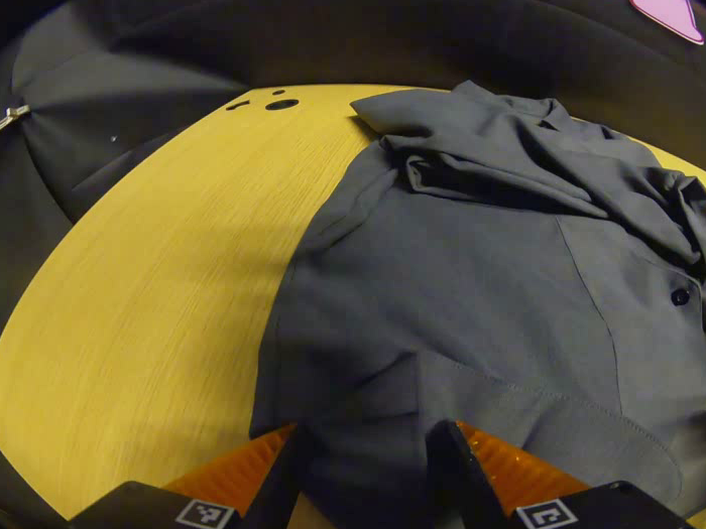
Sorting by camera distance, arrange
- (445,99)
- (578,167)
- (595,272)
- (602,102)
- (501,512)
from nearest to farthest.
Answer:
(501,512) → (595,272) → (578,167) → (445,99) → (602,102)

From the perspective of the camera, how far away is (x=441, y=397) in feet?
0.46

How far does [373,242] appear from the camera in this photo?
22.7 cm

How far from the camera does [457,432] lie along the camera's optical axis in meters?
0.12

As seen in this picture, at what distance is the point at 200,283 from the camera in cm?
21.6

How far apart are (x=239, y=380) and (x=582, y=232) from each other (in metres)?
0.28

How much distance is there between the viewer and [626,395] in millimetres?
122

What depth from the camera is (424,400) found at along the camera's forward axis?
5.42 inches

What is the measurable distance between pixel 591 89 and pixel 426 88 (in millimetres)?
299

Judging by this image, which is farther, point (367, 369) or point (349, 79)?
point (349, 79)

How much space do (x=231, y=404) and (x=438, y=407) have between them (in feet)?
0.36

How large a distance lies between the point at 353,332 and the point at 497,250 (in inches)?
4.80

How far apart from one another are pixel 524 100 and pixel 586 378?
0.51 m

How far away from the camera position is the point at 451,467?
102 millimetres

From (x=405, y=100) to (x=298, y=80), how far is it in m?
0.36

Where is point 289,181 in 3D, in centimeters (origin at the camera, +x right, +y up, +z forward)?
(-6.1, 9.0, 29.6)

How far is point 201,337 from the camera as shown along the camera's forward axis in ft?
0.60

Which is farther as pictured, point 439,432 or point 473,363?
point 473,363

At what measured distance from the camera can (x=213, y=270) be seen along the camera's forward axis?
22.4cm

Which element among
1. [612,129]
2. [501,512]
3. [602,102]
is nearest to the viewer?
[501,512]

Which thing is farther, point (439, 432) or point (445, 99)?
point (445, 99)

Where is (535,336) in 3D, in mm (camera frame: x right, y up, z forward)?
(105, -45, 161)

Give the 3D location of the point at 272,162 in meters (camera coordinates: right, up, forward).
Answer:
(-0.087, 0.126, 0.326)
